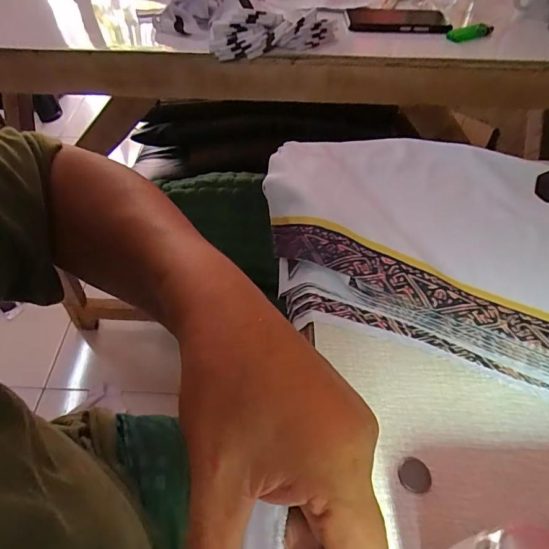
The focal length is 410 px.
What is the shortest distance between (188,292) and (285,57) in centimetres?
52.0

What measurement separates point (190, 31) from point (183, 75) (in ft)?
0.27

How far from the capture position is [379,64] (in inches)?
23.51

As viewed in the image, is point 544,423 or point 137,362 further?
point 137,362

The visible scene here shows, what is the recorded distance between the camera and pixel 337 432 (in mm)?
160

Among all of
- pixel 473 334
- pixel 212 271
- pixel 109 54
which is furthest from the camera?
pixel 109 54

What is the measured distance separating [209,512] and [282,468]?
35 millimetres

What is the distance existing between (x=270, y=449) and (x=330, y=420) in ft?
0.09

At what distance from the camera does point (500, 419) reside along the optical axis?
32.1cm

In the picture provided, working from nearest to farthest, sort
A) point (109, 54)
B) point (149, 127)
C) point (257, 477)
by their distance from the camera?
point (257, 477), point (109, 54), point (149, 127)

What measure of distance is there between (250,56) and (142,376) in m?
0.93

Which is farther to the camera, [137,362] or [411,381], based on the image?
[137,362]

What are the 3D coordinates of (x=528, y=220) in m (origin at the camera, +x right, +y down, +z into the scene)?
(0.271, -0.058, 0.447)

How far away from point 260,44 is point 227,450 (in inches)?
22.72

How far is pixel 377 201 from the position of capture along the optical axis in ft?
1.50

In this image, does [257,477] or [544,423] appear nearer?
[257,477]

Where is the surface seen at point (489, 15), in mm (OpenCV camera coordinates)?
(439, -532, 841)

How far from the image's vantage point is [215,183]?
119.6cm

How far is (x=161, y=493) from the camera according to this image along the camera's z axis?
1.373ft

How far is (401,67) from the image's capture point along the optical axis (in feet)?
1.97

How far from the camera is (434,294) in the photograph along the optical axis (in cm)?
37.1

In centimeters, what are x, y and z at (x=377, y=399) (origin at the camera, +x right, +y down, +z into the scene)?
(7.9, 9.7, 32.6)

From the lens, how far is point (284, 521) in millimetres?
181
